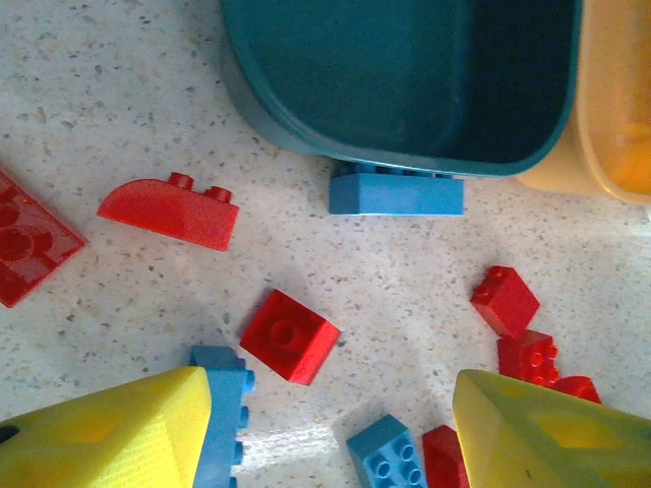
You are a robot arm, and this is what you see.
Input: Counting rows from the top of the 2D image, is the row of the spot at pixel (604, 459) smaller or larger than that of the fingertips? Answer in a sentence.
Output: The row number is larger for the spot at pixel (604, 459).
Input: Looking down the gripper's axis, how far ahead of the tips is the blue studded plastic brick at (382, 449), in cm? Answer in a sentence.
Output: To be level with the blue studded plastic brick at (382, 449), the gripper must still advance 6.9 cm.
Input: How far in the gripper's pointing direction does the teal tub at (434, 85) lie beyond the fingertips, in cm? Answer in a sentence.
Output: The approach-axis offset between the TCP and the teal tub at (434, 85) is 17.6 cm.
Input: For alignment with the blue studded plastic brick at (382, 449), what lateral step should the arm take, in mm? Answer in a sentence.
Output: The arm's lateral step to align the jaws with the blue studded plastic brick at (382, 449) is 28 mm right.
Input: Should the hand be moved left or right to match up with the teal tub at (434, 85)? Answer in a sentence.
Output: Relative to the end effector, the teal tub at (434, 85) falls on the right.
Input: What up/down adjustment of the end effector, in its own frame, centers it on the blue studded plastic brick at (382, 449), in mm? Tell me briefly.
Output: It's 120 mm down.
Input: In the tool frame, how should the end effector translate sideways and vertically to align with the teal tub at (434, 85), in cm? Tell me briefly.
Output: It's 5.8 cm right and 5.1 cm up.
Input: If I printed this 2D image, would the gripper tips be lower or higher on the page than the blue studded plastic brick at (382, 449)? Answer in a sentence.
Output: The gripper tips are higher in the 2D image.
